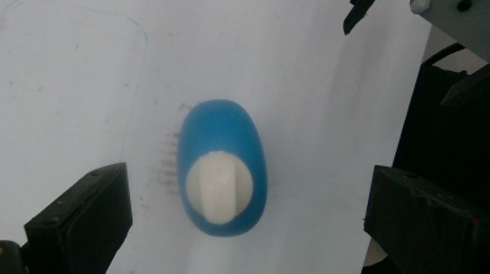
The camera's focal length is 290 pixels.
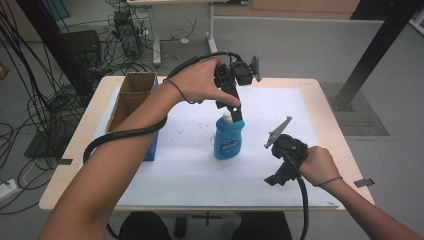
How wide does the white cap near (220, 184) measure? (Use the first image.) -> Approx. 3.3 centimeters
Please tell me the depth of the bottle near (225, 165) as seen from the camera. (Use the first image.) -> Approx. 13.4 centimeters
